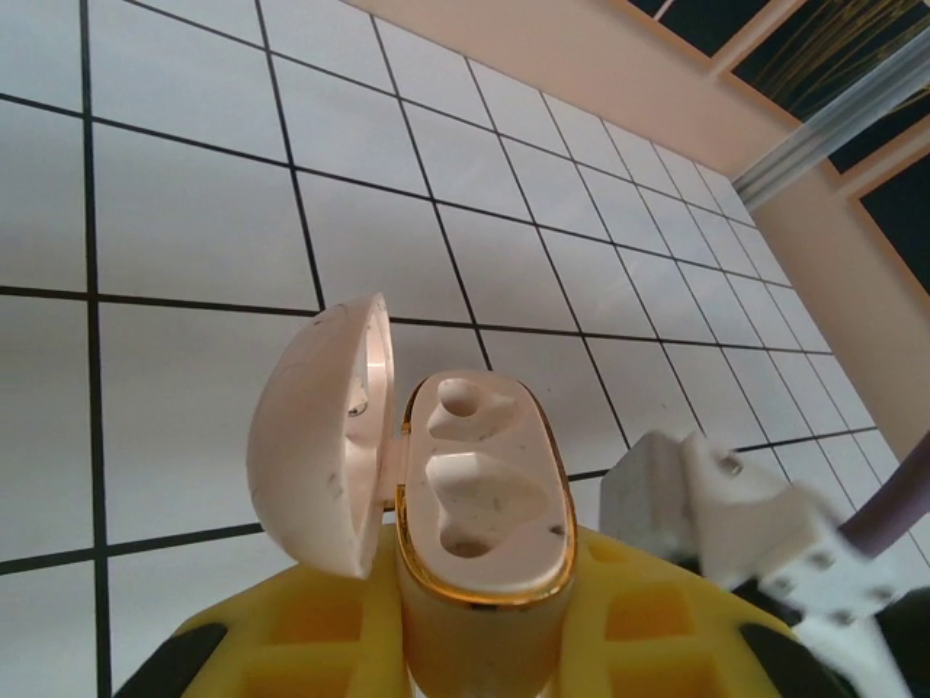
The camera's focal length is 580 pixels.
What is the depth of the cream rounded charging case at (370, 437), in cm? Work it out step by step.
Real size: about 4.0 cm
Edges: (256, 412), (566, 482)
Size in pixels = sqrt((566 - 256)^2 + (482 - 412)^2) = 318 px
Distance from the camera = focal length * real size / size in pixels = 580 * 4.0 / 318 = 7.3 cm
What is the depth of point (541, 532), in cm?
6.8
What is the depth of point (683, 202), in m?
0.674
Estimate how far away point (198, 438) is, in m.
0.224
